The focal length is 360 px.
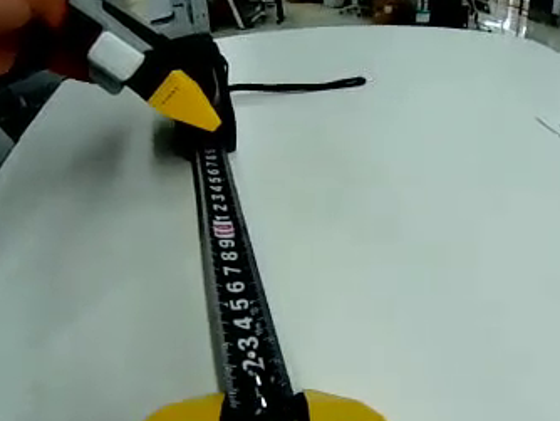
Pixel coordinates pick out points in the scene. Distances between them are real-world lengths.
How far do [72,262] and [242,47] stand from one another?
447 millimetres

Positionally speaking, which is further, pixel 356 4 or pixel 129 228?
pixel 356 4

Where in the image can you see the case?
(205, 83)

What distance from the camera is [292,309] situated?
0.522 feet

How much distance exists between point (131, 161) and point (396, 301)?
224 mm

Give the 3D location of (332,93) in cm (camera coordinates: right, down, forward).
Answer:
(5.5, -12.2, 35.1)

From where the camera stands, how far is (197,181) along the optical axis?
232mm

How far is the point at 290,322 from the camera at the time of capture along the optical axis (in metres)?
0.154

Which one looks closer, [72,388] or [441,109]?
[72,388]

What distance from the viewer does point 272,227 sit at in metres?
0.202

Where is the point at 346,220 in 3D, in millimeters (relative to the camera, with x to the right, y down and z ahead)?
(38, 6, 203)

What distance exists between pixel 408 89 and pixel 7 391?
1.401 ft

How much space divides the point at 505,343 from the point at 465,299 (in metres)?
0.031

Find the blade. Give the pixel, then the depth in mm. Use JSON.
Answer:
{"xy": [227, 274], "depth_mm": 158}

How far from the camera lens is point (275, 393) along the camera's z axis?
11.3cm

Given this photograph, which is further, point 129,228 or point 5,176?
point 5,176

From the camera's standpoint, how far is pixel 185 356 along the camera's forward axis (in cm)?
14.1

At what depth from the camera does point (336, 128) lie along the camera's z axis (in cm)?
29.1

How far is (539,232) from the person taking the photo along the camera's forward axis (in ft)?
0.611
